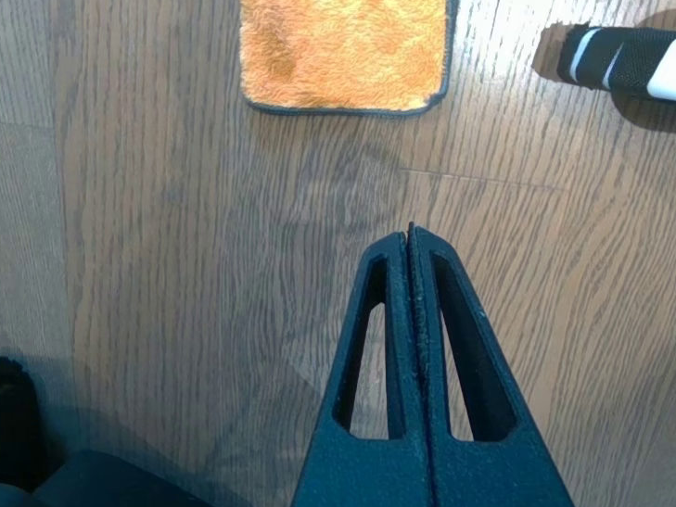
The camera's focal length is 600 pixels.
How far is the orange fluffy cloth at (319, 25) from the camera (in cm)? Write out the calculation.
Actual span: about 13.8 cm
Edges: (241, 25), (451, 25)
Span in the image = 451 - 241 = 210 px
Distance from the camera = focal length * actual span / span in the image = 600 * 13.8 / 210 = 39.4 cm
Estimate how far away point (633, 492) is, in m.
0.530
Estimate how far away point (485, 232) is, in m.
0.446
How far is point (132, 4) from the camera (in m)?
0.399
